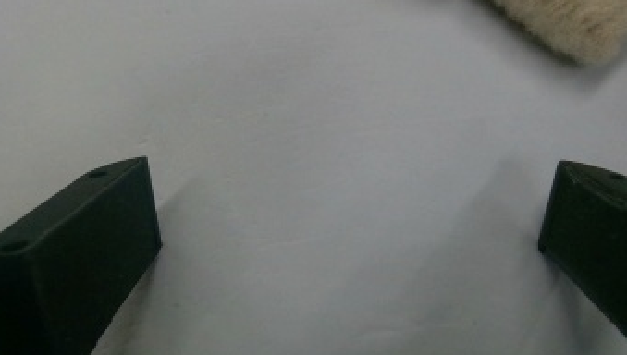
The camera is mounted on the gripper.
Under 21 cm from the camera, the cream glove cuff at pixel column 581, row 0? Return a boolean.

True

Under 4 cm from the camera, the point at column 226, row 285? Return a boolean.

False

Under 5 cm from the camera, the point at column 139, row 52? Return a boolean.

False

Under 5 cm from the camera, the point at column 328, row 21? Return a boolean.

False

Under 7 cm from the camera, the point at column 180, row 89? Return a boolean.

False

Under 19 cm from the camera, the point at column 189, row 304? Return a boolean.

True

